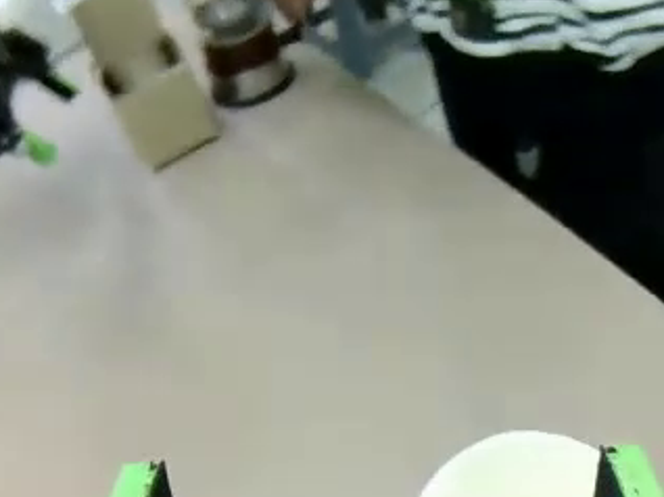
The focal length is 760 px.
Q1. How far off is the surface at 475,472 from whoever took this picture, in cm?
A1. 29.8 cm

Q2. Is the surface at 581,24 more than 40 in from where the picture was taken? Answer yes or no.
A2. no

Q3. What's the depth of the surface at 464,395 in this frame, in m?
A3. 0.501 m

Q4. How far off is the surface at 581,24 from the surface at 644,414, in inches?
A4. 11.7 in

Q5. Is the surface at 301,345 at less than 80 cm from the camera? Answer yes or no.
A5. yes

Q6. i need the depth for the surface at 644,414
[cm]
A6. 45.4 cm

